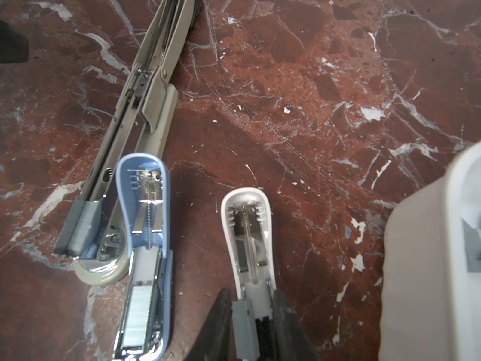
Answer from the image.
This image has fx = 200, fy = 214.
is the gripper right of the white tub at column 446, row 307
Nope
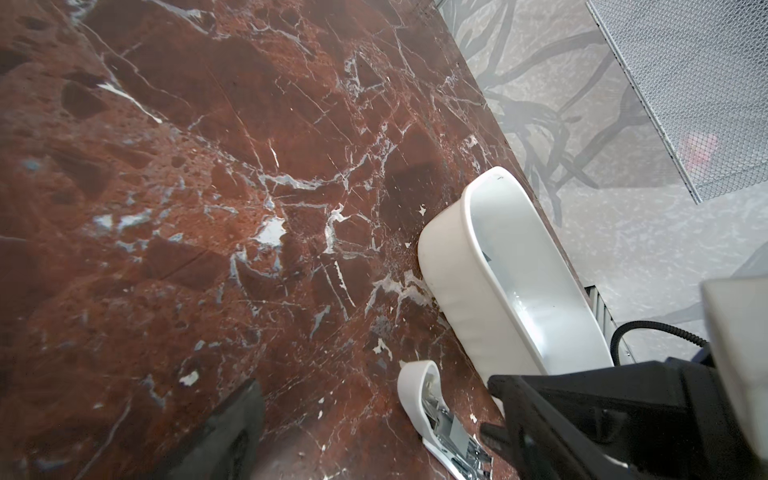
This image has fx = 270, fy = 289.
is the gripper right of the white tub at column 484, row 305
Nope
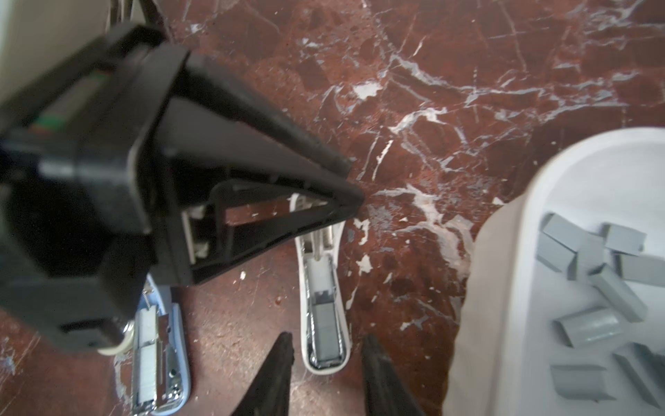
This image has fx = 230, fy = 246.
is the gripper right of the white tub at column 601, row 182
Nope
